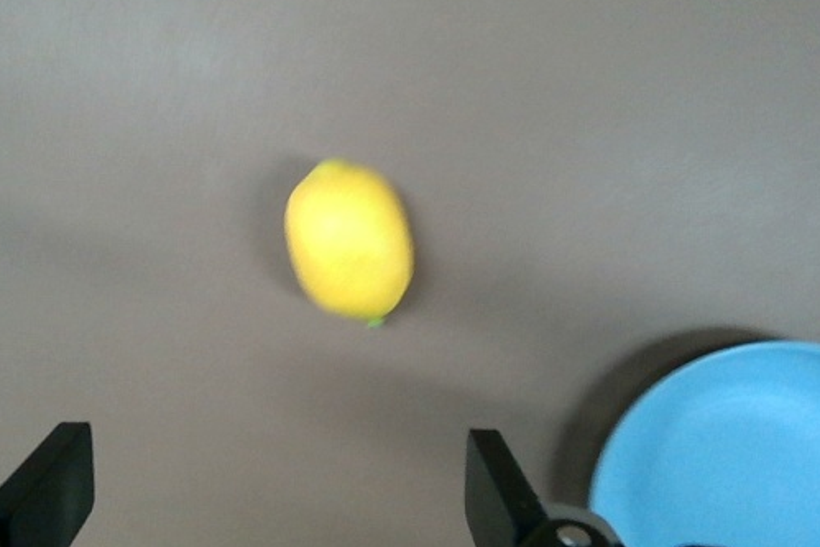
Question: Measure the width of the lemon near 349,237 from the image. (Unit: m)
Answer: About 0.073 m.

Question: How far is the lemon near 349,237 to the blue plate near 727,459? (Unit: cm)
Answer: Around 26.2 cm, point to point.

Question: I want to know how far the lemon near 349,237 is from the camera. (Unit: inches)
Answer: I'd estimate 12.6 in.

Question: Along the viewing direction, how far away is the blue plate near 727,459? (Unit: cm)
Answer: Looks like 36.7 cm.

